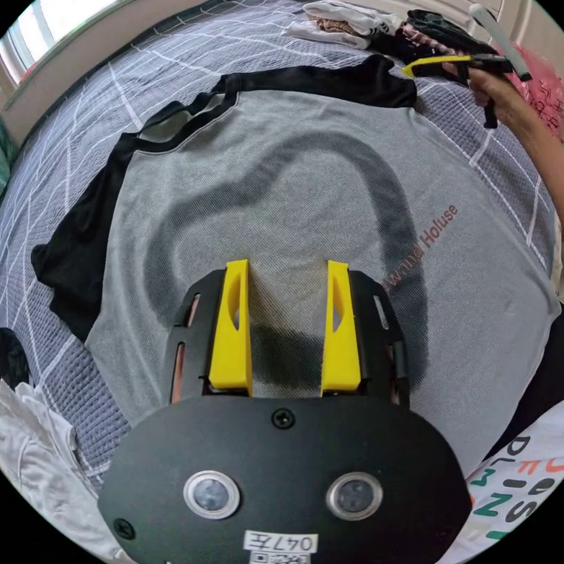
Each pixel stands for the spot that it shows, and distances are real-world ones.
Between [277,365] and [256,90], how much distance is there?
440 millimetres

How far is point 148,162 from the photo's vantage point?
0.245m

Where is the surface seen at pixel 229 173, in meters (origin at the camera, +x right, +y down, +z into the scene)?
(-0.070, -0.142, 0.237)

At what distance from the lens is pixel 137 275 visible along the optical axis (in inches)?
8.36

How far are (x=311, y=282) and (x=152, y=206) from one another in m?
0.232

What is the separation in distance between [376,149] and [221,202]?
0.758 ft

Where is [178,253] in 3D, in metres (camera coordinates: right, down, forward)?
(-0.120, -0.031, 0.215)

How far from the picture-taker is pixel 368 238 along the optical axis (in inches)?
8.40

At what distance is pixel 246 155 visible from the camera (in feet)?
0.794

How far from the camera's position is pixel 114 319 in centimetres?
20.1

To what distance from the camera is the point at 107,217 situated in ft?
0.743

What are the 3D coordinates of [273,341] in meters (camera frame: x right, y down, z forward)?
(-0.009, 0.058, 0.194)

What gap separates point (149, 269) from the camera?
21.3cm

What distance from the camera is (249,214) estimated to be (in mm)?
224

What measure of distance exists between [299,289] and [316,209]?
0.314 ft

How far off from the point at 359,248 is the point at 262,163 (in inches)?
6.57

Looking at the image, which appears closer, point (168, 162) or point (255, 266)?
point (255, 266)

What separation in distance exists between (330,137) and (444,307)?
27.3 cm

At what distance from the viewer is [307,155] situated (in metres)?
0.238

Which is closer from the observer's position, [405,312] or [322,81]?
[405,312]
